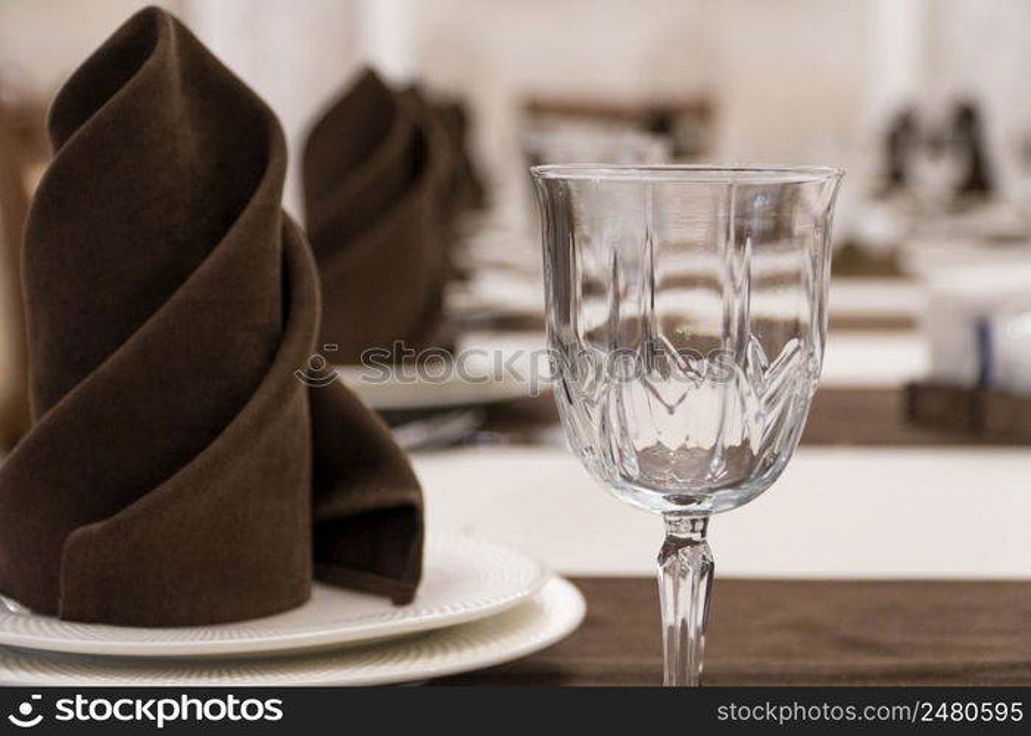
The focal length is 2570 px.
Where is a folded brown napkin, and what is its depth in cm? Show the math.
Pixel: (377, 221)
Endpoints: (368, 71), (383, 348)
Size in the image = sqrt((383 - 368)**2 + (348 - 71)**2) = 277 px
Actual size ~ 15.2 cm
Distance from the camera = focal length * actual size / size in the image = 2570 * 15.2 / 277 = 141.0 cm
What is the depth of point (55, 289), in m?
0.828
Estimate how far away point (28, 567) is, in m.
0.825
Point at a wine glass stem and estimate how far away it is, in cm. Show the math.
Pixel: (684, 596)
Endpoints: (682, 685), (687, 517)
Size in the image = sqrt((687 - 682)**2 + (685 - 517)**2) = 168 px
Actual size ~ 4.7 cm
Distance from the camera = focal length * actual size / size in the image = 2570 * 4.7 / 168 = 71.9 cm
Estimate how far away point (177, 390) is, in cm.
81.1
